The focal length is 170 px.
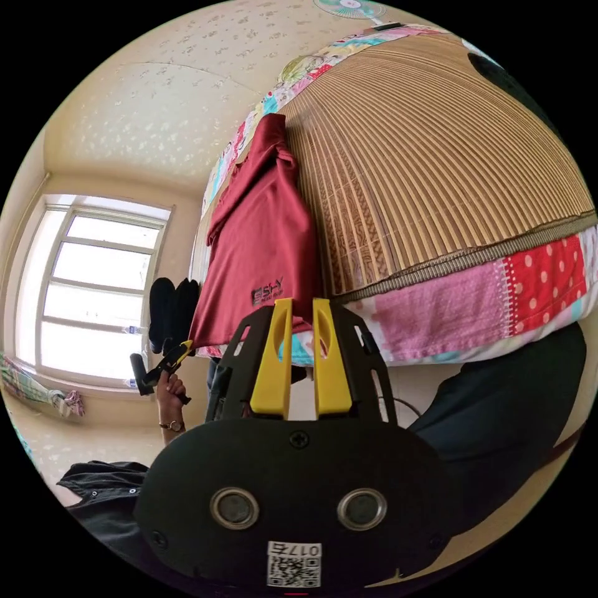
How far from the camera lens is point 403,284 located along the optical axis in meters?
0.142

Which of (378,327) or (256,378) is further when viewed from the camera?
(378,327)

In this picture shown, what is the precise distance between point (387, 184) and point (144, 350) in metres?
1.871

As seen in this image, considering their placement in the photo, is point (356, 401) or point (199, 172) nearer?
point (356, 401)

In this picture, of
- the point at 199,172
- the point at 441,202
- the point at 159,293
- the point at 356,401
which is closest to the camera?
the point at 356,401

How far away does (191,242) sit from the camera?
5.078 ft

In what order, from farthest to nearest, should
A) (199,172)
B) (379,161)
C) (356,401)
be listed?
(199,172) → (379,161) → (356,401)

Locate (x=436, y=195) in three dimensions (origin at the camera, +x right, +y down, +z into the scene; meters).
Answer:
(0.135, -0.106, 0.118)

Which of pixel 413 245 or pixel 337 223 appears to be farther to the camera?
pixel 337 223

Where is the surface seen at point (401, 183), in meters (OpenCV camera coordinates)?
(0.111, -0.131, 0.142)

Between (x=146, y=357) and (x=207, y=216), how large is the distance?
130.8 centimetres

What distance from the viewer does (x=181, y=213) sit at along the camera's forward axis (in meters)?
1.472

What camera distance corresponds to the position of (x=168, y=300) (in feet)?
2.356

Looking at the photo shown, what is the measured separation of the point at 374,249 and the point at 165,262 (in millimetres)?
1886

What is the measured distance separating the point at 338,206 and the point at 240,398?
22.8 cm

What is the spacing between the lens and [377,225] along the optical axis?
16.2 cm

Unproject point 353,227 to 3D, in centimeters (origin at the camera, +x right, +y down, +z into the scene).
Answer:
(6.3, -9.0, 18.4)

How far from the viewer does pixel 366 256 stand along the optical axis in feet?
0.559

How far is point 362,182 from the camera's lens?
17.6 cm

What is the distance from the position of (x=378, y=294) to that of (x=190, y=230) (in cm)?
199.5

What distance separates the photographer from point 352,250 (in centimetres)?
18.2

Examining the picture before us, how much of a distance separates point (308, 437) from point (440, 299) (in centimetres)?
14.4

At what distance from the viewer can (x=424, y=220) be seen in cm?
12.7
